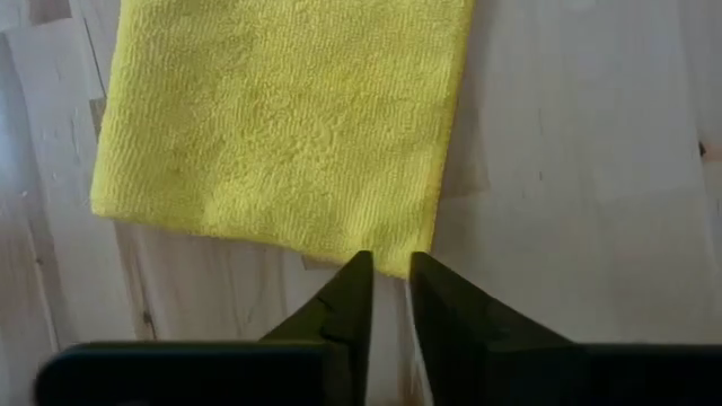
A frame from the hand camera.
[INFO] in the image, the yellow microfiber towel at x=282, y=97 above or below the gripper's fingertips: above
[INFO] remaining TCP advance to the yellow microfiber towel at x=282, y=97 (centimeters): 5.9
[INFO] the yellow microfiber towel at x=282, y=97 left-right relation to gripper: left
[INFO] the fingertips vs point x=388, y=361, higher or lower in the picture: higher
